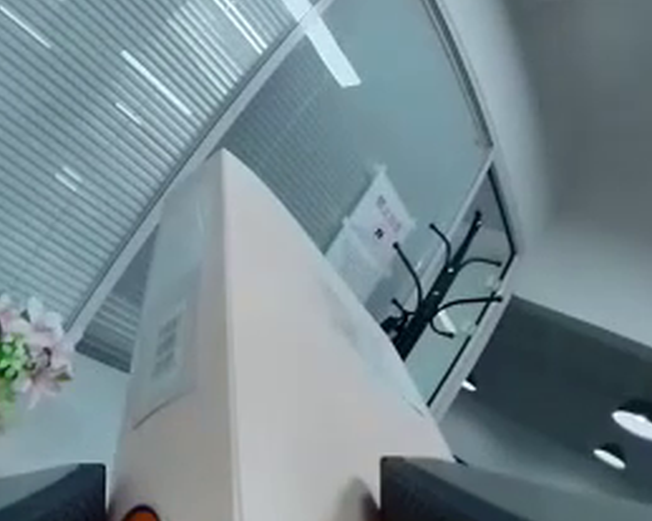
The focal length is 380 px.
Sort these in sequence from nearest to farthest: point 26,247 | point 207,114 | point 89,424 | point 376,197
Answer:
1. point 89,424
2. point 26,247
3. point 207,114
4. point 376,197

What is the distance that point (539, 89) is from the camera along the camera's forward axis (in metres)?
1.983

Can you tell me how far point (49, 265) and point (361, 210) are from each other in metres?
0.924

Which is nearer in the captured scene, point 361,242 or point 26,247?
point 26,247

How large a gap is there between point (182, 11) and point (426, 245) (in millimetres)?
1217

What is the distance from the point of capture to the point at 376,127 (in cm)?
121.4

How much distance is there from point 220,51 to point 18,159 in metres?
0.518

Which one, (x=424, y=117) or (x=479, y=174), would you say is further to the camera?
(x=479, y=174)

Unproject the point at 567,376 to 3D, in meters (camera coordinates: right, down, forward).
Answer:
(2.886, 1.313, 4.178)

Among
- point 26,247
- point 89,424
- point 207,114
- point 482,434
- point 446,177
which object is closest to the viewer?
point 89,424

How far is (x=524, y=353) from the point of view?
4.530 m

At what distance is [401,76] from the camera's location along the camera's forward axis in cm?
123.6

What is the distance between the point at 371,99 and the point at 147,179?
74.8 cm

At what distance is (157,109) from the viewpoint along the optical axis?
0.751 meters

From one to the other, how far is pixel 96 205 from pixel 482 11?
1684mm

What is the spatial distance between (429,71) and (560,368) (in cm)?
422.3

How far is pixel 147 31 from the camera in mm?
683

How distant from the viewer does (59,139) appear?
622mm

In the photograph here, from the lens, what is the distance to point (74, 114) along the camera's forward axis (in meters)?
0.630

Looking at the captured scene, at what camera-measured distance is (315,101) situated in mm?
1030

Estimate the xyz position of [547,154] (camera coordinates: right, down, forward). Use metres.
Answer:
(1.373, -0.640, 2.230)

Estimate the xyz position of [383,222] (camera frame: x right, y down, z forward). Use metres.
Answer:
(0.202, -0.131, 1.335)

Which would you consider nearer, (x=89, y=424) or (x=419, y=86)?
(x=89, y=424)
